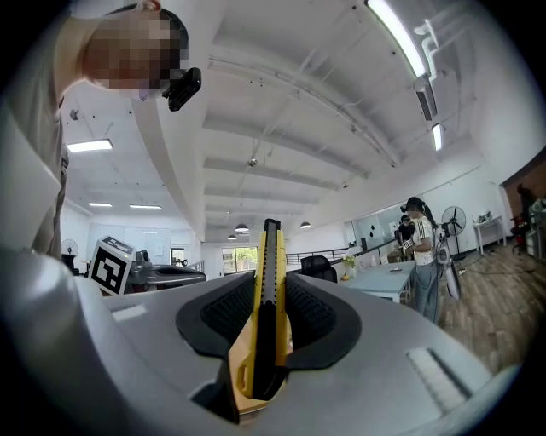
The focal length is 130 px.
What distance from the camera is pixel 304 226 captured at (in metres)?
5.794

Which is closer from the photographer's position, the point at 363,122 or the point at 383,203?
the point at 363,122

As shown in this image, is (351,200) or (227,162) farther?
(351,200)

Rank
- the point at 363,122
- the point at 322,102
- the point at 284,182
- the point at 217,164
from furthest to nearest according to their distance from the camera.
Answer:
the point at 284,182 > the point at 217,164 > the point at 363,122 > the point at 322,102

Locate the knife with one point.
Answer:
(270, 256)

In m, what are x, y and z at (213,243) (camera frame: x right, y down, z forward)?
(-2.929, 1.426, 6.066)

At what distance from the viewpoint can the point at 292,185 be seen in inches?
195.20

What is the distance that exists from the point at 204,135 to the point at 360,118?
3.306 m

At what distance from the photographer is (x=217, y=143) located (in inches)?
107.74

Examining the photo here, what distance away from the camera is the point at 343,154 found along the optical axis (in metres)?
3.337

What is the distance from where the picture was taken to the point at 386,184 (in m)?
3.736

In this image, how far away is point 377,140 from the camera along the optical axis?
7.885ft

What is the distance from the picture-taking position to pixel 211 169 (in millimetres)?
3523

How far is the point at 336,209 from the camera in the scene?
5523 mm

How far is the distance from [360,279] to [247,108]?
3.208 m

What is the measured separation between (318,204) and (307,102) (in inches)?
202.92

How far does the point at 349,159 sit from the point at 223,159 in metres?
3.808

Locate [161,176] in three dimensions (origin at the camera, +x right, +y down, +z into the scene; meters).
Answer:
(-1.361, -0.469, 1.270)
